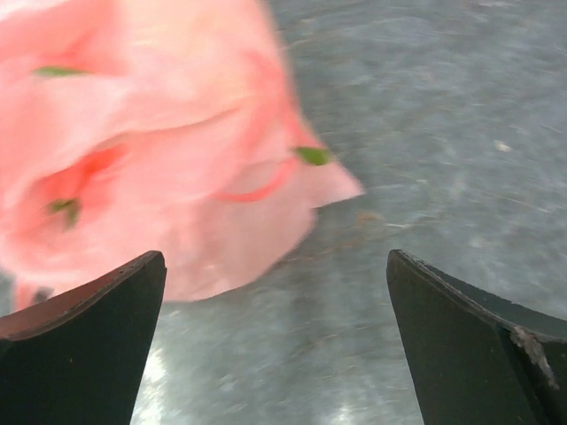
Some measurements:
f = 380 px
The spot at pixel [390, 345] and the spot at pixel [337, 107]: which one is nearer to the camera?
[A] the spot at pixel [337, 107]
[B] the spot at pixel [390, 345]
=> B
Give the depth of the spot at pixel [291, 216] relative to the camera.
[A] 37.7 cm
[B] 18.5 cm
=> B
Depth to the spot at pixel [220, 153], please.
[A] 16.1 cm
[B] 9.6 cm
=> A
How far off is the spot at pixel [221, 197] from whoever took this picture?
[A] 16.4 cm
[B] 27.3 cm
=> A
